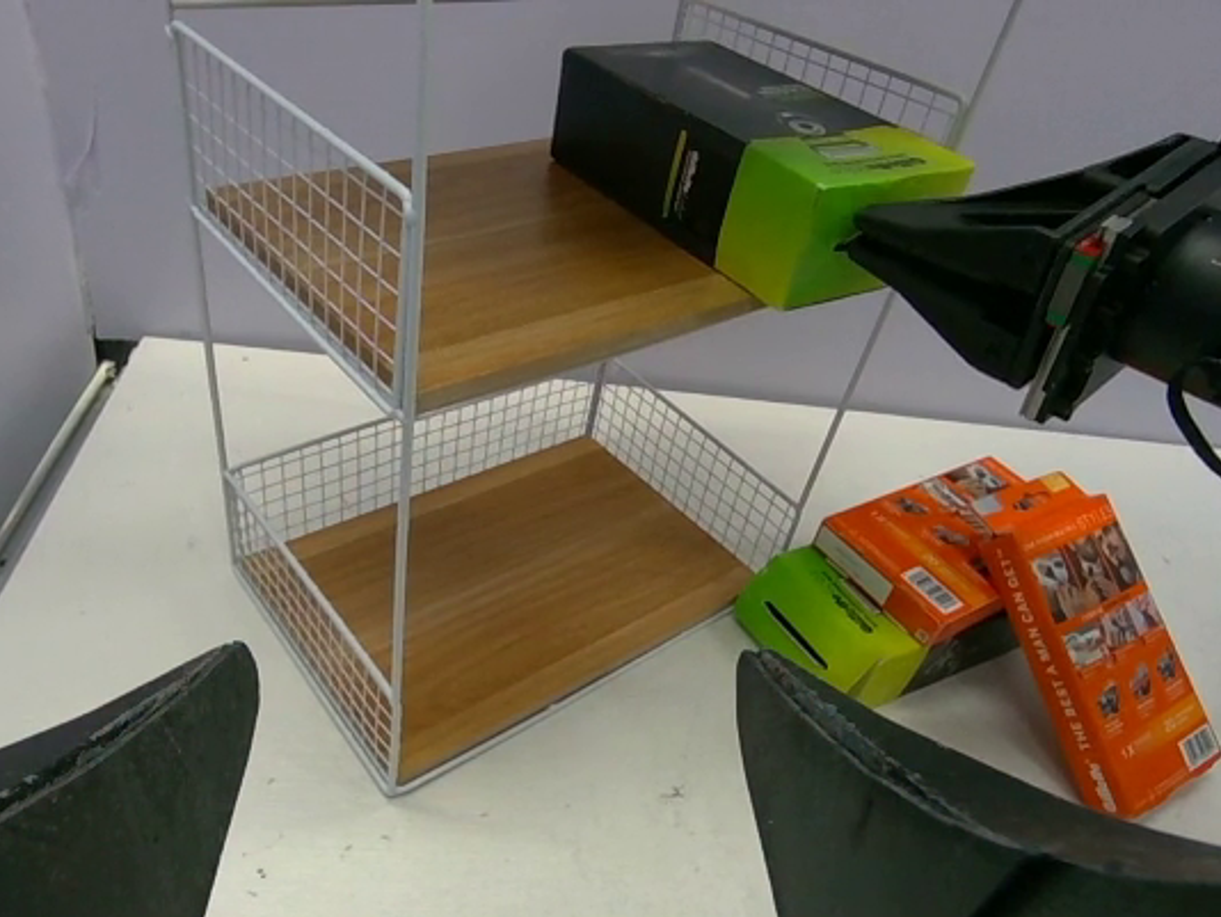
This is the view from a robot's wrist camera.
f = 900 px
As far as I can tell, the orange box at pixel (1137,737) is 0.513 m from the camera.
The length of the orange box at pixel (1137,737) is about 0.182 m.
